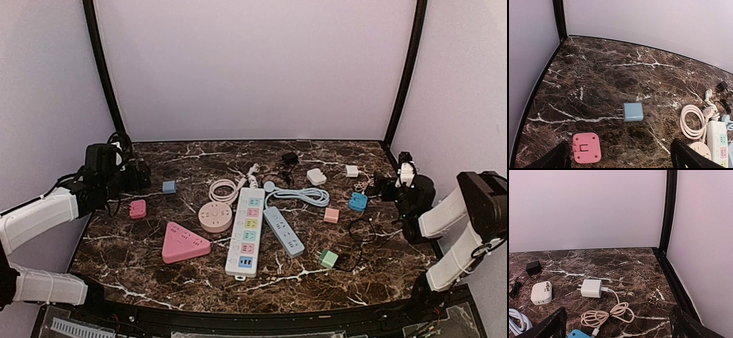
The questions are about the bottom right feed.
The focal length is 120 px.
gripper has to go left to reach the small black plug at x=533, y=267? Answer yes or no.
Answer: Yes.
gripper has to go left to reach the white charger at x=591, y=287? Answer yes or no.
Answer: Yes.
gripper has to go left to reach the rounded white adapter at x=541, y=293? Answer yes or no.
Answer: Yes.
